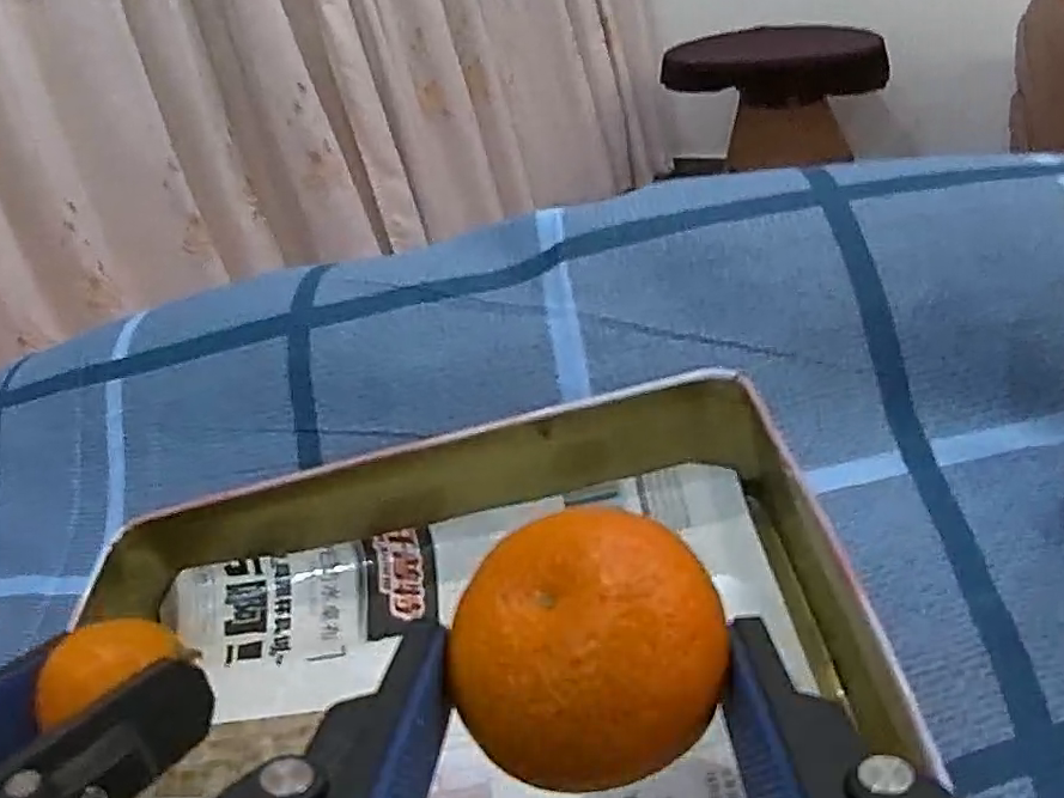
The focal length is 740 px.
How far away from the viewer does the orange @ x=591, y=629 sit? 4.0 inches
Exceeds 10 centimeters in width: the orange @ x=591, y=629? No
